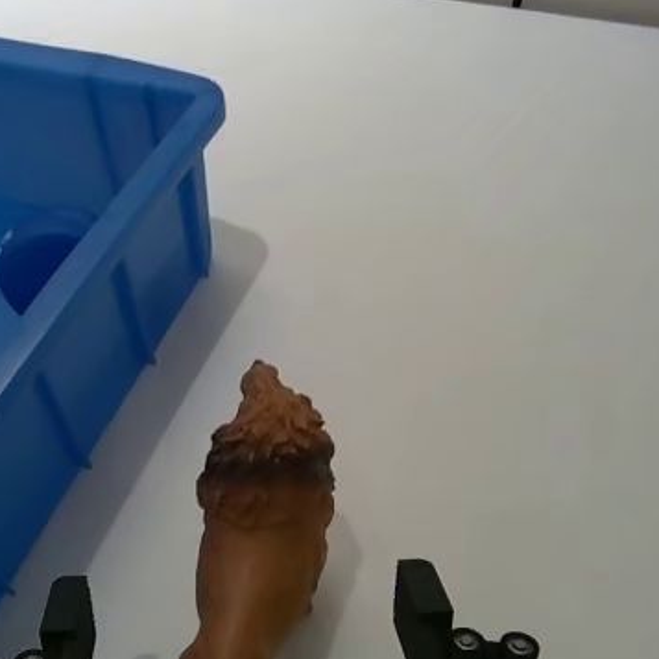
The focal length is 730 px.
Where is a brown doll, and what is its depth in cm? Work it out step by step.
Pixel: (261, 575)
Edge pixels: (200, 546), (325, 560)
Size in pixels = √((325 - 200)² + (560 - 546)²) = 126 px
True size ≈ 3.1 cm
Distance from the camera = focal length · true size / size in pixels = 730 · 3.1 / 126 = 18.0 cm
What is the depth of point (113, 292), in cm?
22.3
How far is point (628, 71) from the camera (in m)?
0.348
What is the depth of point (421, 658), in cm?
15.2
